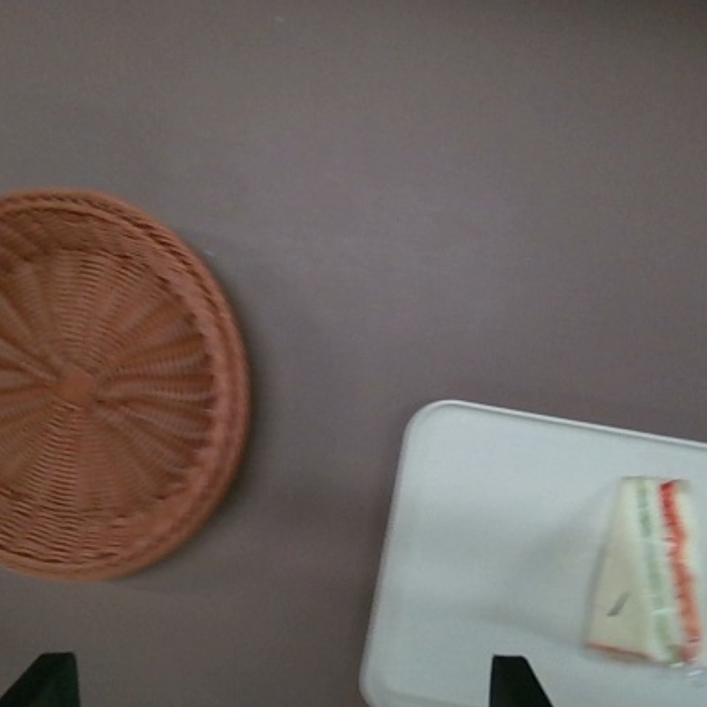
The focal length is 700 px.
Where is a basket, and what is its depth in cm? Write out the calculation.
Location: (64, 385)
Edges: (64, 193), (64, 578)
Apparent size = 578 − 193 = 385 px
Real size ≈ 28.9 cm
Depth = focal length × real size ÷ apparent size = 700 × 28.9 ÷ 385 = 52.5 cm
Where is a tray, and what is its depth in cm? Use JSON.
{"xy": [482, 574], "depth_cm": 56.1}
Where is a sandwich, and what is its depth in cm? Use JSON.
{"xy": [648, 570], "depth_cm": 49.6}
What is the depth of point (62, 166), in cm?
55.7
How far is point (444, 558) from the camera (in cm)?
56.3
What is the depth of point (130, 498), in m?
0.567
